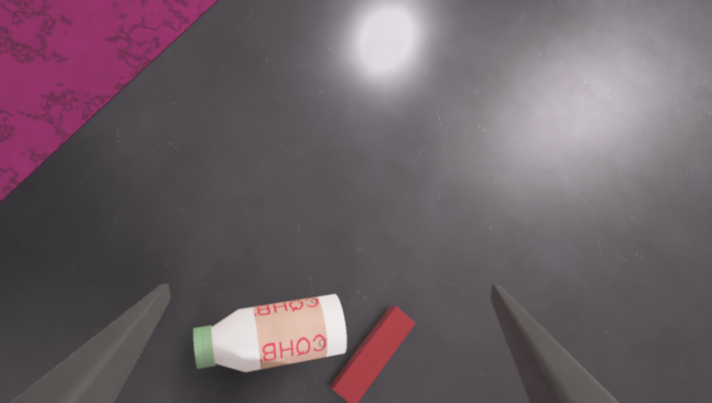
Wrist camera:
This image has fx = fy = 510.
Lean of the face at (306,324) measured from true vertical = 80 deg
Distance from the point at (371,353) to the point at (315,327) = 2.5 in
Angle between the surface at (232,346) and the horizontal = 27 deg
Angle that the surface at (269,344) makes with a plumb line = 75 deg
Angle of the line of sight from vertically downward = 19 deg
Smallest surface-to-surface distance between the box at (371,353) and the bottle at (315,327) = 0.5 in
